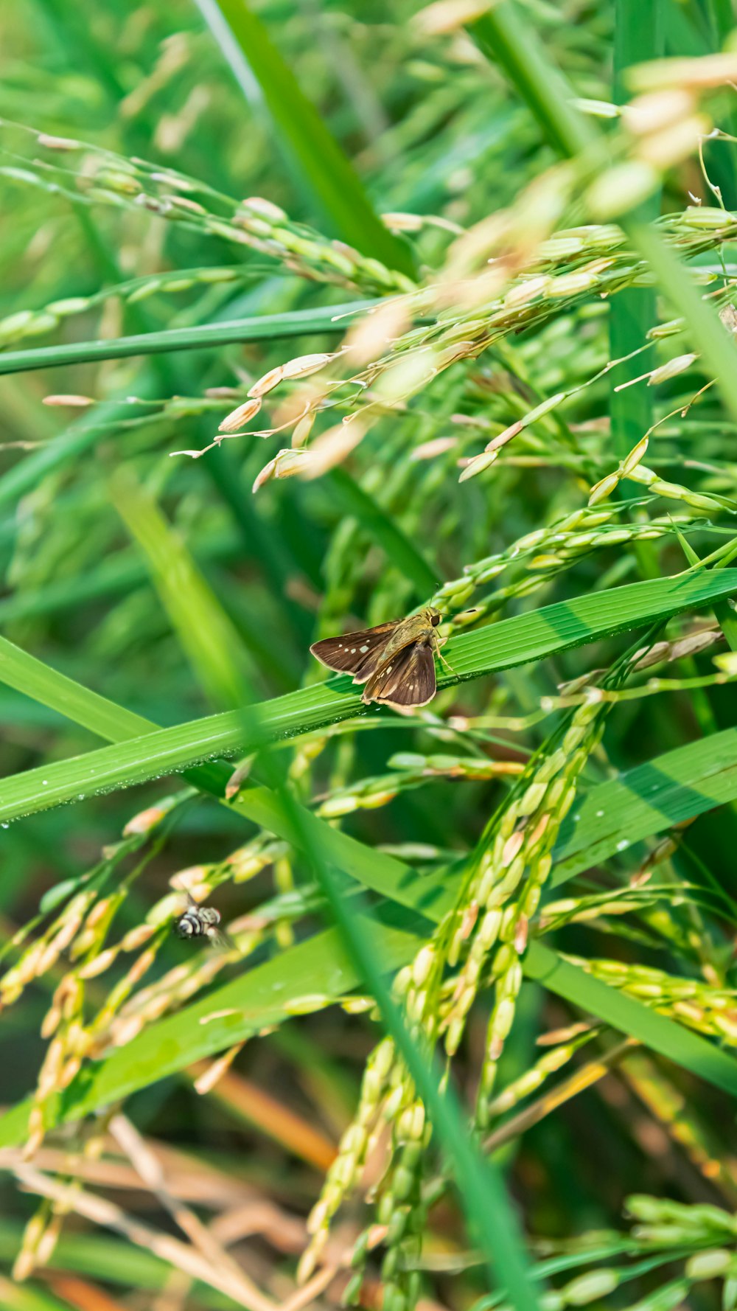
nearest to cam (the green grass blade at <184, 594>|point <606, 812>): the green grass blade at <184, 594>
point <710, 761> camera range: 28.9 centimeters
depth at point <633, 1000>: 29.4 centimeters
